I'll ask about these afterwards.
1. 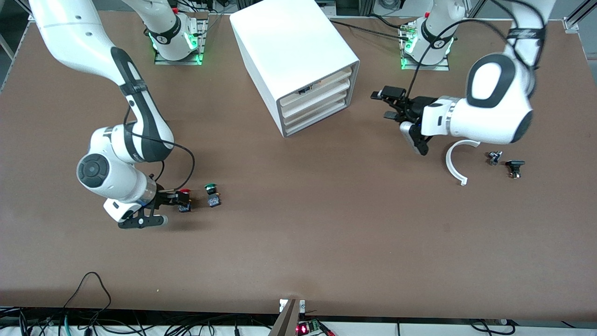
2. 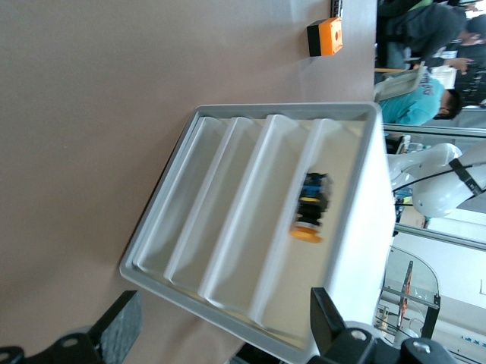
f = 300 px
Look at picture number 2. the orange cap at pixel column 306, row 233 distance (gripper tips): 7 inches
